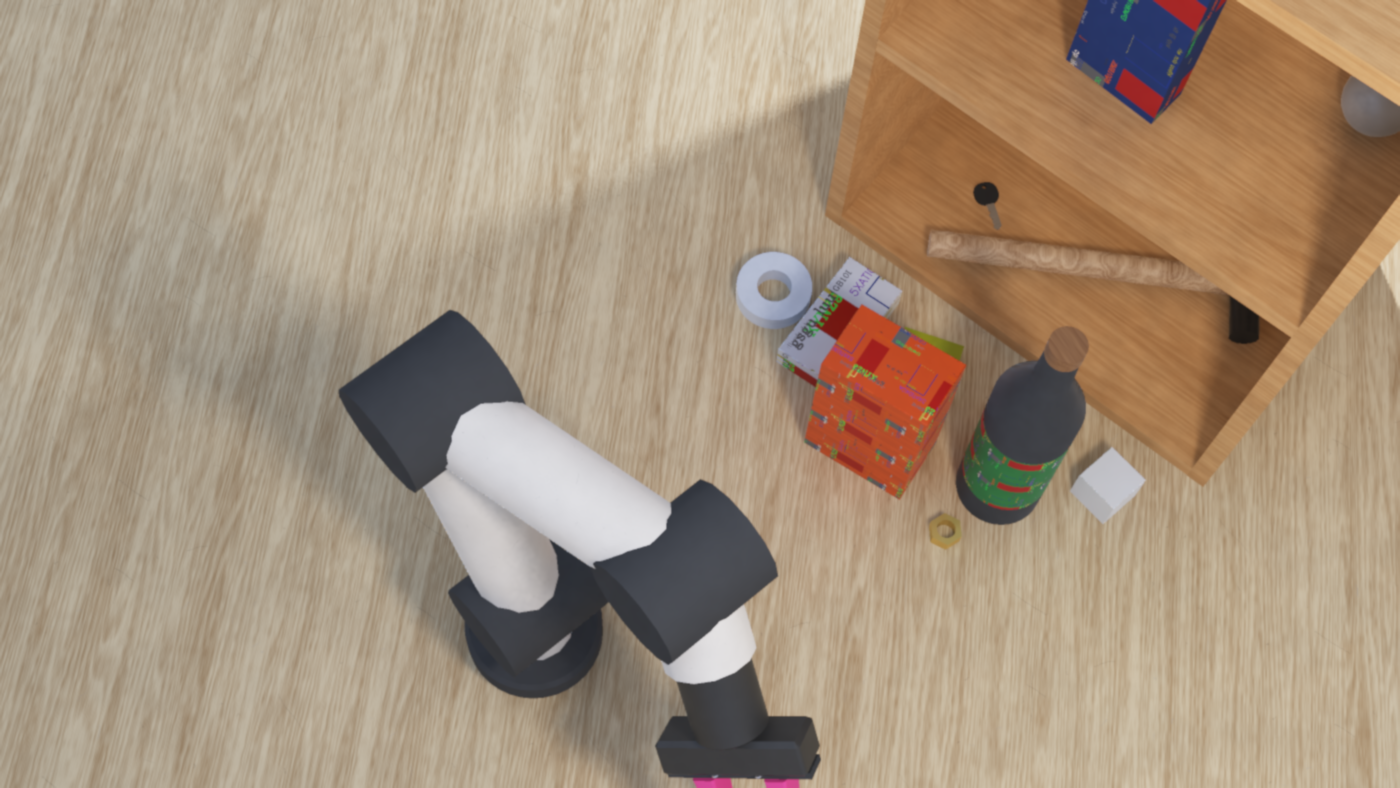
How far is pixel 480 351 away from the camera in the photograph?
1.289 m

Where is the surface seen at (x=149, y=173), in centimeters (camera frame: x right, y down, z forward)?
(-51.6, -20.7, 178.6)

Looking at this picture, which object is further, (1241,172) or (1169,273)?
(1169,273)

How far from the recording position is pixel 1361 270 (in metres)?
1.308

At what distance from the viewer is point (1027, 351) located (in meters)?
1.724

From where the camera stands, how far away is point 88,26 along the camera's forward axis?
6.058 feet

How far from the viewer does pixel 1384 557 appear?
167.3 cm

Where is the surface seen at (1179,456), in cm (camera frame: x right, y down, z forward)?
(42.4, 5.5, 168.6)

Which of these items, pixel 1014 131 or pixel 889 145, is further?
pixel 889 145

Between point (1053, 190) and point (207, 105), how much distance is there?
806mm

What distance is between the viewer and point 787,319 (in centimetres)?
172.8

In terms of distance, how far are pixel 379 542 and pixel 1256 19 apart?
84.9 centimetres

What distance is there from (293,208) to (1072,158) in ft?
2.413

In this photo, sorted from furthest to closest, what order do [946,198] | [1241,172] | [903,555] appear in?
[946,198] > [903,555] > [1241,172]

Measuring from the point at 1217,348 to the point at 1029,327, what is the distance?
17.1 cm

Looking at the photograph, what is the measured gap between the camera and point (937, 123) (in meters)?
1.812

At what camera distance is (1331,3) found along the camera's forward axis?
1.169m
